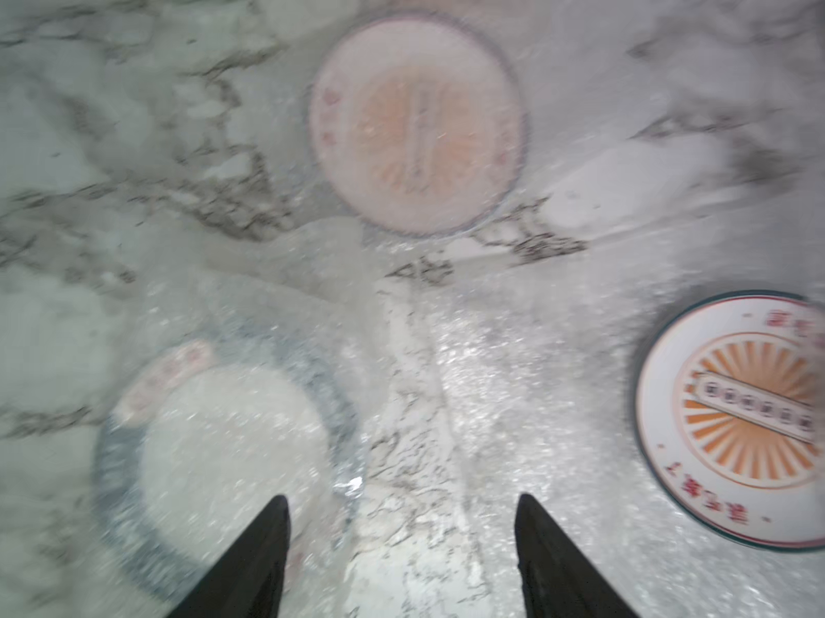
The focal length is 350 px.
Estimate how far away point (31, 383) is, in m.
0.245
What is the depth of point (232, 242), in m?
0.264
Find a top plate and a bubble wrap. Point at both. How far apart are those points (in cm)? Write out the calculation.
Top plate: pixel (418, 138), depth ≈ 28.2 cm
Bubble wrap: pixel (539, 331), depth ≈ 27.7 cm
Offset in the image plane ≈ 17.6 cm
Depth offset = 28.2 − 27.7 = 0.5 cm
Distance = √(offset in the image plane² + depth offset²) = √(17.6² + 0.5²) = 17.6 cm
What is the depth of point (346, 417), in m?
0.261
